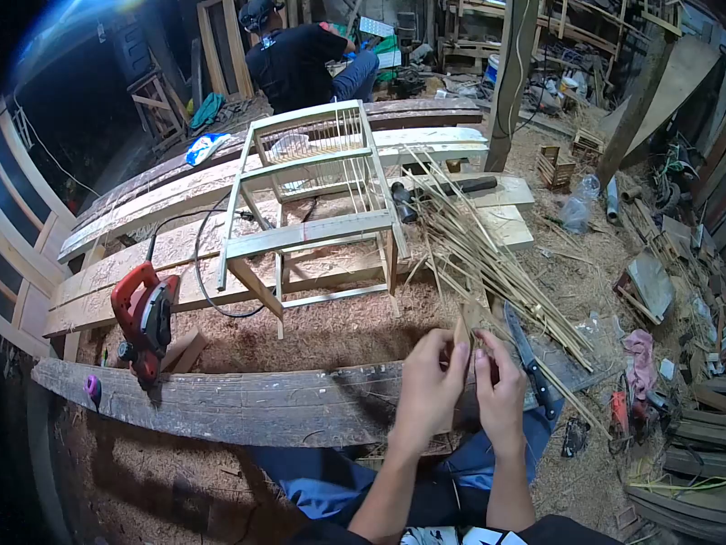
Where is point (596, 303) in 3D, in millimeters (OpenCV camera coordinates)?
(1090, 143, 963)

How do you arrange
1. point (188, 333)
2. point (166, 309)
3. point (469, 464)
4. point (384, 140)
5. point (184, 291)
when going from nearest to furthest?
point (469, 464)
point (166, 309)
point (184, 291)
point (384, 140)
point (188, 333)

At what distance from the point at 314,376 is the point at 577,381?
465 mm

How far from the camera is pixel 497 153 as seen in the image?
1153mm

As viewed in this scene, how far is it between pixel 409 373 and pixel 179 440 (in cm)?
111.0

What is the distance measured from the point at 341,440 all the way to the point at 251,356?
0.585 meters

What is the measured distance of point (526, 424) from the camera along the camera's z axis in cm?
39.5

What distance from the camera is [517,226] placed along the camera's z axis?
559mm

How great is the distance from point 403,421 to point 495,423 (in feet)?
0.372

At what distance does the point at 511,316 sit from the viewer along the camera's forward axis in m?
0.435

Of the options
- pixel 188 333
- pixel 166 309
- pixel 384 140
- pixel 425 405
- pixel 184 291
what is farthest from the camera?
pixel 188 333

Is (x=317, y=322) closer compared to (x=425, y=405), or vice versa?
(x=425, y=405)

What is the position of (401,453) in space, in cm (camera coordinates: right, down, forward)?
(3.7, 19.7, 25.5)

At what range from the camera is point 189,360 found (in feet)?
2.795

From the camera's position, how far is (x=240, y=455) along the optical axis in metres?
0.802

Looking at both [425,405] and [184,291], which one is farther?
[184,291]

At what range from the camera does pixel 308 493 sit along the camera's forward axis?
37.7cm

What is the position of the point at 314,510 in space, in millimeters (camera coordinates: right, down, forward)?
(-101, 428, 363)

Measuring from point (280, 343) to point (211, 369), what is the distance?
0.281 m

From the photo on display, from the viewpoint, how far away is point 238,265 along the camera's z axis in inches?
13.50

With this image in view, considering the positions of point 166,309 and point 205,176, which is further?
point 205,176

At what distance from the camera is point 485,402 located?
0.286m

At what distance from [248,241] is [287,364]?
64.1 cm
